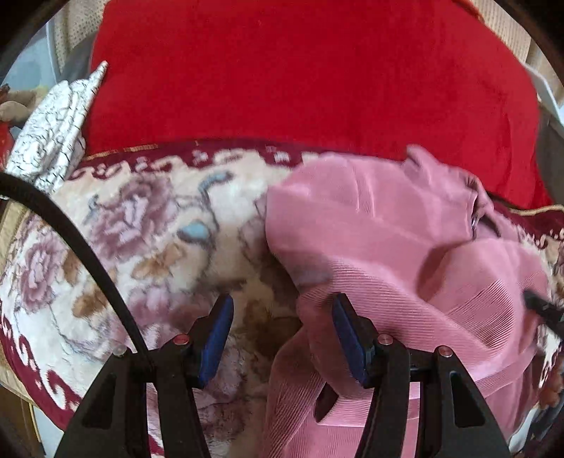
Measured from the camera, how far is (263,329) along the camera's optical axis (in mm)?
168

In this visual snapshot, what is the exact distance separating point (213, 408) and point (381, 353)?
0.14 metres

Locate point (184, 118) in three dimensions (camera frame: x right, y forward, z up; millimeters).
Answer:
(-188, 337, 233)

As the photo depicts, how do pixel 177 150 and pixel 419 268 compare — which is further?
pixel 177 150

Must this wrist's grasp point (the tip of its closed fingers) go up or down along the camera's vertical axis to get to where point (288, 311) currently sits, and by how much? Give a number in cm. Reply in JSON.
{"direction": "down", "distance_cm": 2.8}

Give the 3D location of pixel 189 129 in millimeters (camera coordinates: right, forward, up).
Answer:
(-176, 345, 209)

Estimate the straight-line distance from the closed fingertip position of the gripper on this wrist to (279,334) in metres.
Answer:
0.06

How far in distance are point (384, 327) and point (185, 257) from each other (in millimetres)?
184

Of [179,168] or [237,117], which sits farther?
[237,117]

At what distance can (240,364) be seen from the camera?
0.490 ft

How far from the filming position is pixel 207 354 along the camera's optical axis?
0.234 feet

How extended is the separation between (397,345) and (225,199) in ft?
0.73

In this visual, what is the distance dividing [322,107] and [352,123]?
0.06 metres

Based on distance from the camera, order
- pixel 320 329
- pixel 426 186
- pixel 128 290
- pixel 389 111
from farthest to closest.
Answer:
pixel 389 111 → pixel 426 186 → pixel 128 290 → pixel 320 329

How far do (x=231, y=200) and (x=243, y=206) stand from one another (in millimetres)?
17

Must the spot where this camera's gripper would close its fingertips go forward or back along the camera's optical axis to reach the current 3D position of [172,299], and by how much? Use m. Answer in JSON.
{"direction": "forward", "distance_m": 0.046}

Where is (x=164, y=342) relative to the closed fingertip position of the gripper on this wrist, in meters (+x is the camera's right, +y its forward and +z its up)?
(-0.104, 0.023, -0.058)

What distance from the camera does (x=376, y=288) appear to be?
11.6 cm

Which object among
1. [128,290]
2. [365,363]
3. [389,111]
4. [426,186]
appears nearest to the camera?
[365,363]

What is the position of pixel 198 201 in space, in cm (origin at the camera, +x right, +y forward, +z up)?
(-9.7, 23.6, 4.4)

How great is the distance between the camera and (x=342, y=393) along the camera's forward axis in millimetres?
93

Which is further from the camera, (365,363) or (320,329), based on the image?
(320,329)

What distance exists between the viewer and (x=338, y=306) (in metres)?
0.10

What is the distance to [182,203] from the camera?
9.23 inches

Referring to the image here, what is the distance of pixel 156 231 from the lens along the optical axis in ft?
0.70

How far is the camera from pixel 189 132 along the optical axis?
0.35 meters
